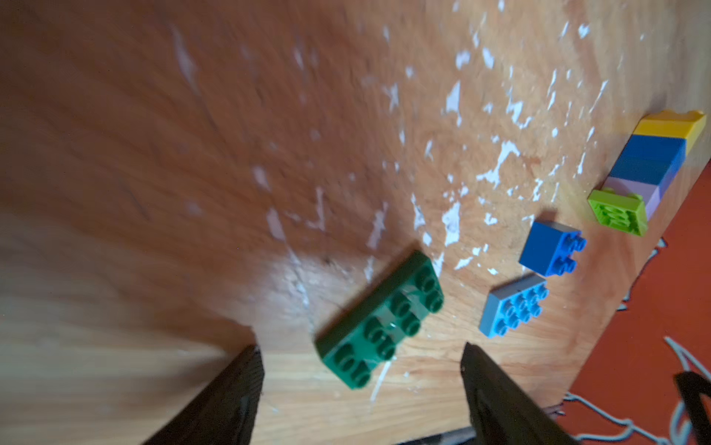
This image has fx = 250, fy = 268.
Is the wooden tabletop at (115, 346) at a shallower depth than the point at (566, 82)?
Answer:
yes
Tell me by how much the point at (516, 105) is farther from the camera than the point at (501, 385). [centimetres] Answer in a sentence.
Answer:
Depth difference is 5.7 centimeters.
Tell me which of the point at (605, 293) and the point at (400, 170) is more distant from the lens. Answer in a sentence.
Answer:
The point at (605, 293) is further.
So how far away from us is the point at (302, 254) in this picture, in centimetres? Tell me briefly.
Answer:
Around 9.4 centimeters.
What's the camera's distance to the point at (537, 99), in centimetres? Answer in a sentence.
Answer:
The point at (537, 99) sits about 13.5 centimeters away.
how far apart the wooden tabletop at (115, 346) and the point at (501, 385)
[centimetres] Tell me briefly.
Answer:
Around 11.3 centimeters, point to point.
